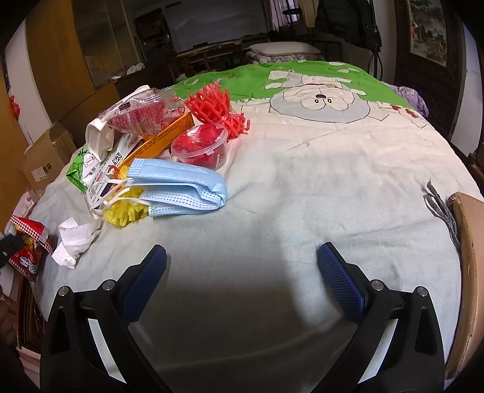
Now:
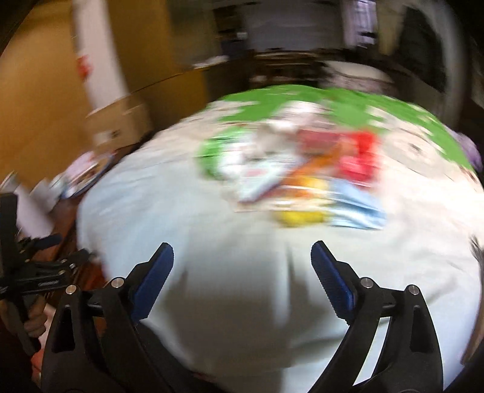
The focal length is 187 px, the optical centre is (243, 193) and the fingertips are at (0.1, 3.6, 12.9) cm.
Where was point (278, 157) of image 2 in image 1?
[114, 154]
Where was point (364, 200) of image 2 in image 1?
[174, 177]
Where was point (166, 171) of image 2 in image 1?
[62, 194]
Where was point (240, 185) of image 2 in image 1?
[89, 193]
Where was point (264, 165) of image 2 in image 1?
[104, 167]
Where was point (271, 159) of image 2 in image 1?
[110, 158]
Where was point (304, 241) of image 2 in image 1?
[125, 242]
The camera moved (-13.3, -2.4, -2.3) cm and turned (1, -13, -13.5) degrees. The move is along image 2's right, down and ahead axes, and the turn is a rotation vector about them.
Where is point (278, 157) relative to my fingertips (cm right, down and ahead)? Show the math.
Match in image 1: (114, 154)
Lens distortion: too large to triangulate
Depth by eye ≈ 21.8 cm
Right of the camera ≈ 4.2 cm
Down from the camera ≈ -4.3 cm
From the fingertips = (right, down, depth) − fingertips = (4.2, -4.3, 21.8) − (0.1, 3.6, 12.9) = (4.1, -7.9, 8.9) cm
Between the fingers? no
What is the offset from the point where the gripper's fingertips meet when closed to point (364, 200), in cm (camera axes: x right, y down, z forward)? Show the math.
Match in image 1: (174, 177)
Lens distortion: too large to triangulate
Depth by eye ≈ 14.9 cm
Right of the camera ≈ 11.4 cm
Down from the camera ≈ 0.7 cm
From the fingertips = (right, down, depth) − fingertips = (11.4, 0.7, 14.9) − (0.1, 3.6, 12.9) = (11.3, -2.9, 2.0) cm
Between the fingers? no
